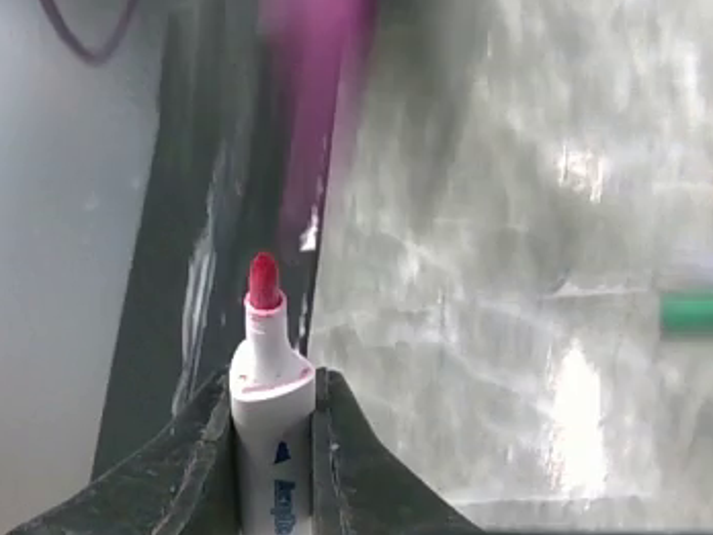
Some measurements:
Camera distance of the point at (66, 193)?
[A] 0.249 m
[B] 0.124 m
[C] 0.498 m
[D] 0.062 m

C

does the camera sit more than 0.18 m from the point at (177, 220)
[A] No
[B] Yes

B

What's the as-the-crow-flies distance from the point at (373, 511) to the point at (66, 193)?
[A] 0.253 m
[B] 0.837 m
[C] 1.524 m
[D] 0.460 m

D

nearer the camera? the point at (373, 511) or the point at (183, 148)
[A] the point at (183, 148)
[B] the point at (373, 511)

B

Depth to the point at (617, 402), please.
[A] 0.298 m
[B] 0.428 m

A

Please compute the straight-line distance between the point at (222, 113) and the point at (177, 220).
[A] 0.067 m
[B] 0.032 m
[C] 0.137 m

A

